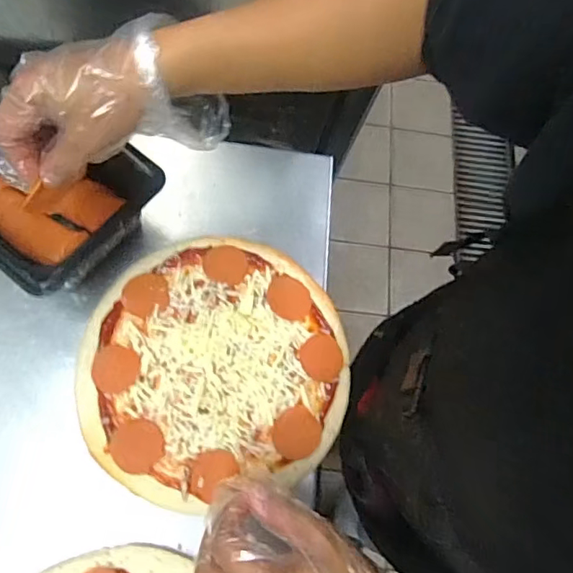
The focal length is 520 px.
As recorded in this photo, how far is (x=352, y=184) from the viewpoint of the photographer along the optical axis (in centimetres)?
160.5

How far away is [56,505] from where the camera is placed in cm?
47.6

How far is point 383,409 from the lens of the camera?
1.456 ft

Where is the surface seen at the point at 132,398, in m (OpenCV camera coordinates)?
(-0.142, 0.102, 0.480)

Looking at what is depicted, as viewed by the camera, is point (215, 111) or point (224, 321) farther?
point (224, 321)

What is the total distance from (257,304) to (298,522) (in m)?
0.212

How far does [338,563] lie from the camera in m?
0.342

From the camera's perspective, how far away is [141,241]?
21.69 inches

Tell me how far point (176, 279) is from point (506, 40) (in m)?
0.347

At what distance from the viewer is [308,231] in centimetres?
58.8

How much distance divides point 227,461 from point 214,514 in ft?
0.298

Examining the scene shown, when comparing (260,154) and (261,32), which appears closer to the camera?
(261,32)

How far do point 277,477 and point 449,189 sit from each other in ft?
4.462

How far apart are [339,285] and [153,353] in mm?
1042

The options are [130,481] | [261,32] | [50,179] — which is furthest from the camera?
[130,481]

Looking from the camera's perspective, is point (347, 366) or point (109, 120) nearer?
point (109, 120)

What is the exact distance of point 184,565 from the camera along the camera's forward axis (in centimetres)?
45.9

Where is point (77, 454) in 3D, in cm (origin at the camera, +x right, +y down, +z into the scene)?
(-19.9, 15.9, 49.5)

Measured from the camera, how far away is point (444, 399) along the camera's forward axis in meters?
0.343

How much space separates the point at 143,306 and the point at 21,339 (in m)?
0.128

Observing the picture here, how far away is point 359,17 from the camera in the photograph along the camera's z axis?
34.5 centimetres

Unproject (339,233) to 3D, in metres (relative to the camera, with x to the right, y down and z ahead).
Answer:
(0.162, -0.167, 1.596)

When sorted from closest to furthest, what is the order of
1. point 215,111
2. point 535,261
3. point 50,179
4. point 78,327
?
point 535,261 < point 50,179 < point 215,111 < point 78,327
